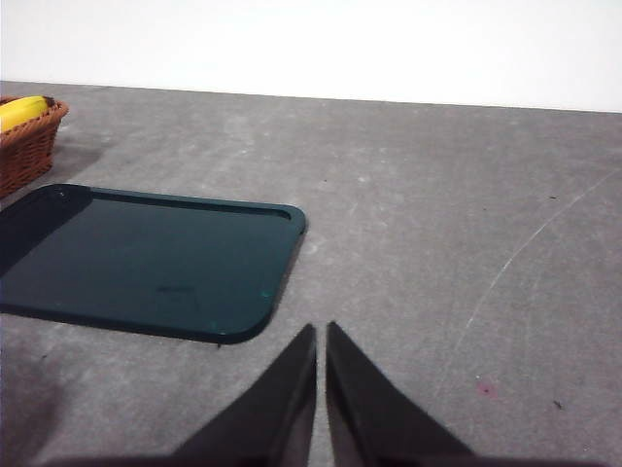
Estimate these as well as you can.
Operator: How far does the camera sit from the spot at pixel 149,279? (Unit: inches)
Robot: Around 12.6 inches.
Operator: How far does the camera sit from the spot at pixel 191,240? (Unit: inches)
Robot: Around 14.3 inches.
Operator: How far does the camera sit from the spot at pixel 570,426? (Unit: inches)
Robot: Around 8.9 inches.
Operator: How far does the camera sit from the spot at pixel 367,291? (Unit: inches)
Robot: Around 12.4 inches.
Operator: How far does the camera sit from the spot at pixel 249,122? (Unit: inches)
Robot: Around 24.2 inches.
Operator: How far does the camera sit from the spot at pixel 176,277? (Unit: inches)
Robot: Around 12.7 inches.
